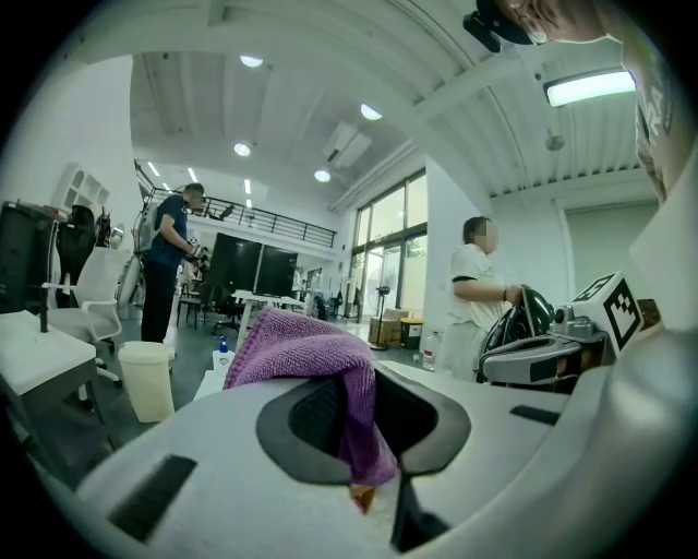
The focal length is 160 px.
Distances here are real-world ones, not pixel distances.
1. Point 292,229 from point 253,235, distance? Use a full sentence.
From point 292,229 to point 253,235 it is 156 cm.
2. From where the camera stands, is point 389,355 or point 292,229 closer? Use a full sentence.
Looking at point 389,355 and point 292,229, what sits nearer the lens is point 389,355.
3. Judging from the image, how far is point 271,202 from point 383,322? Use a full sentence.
From point 271,202 to point 383,322 it is 621 cm.
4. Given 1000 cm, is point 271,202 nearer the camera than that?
yes
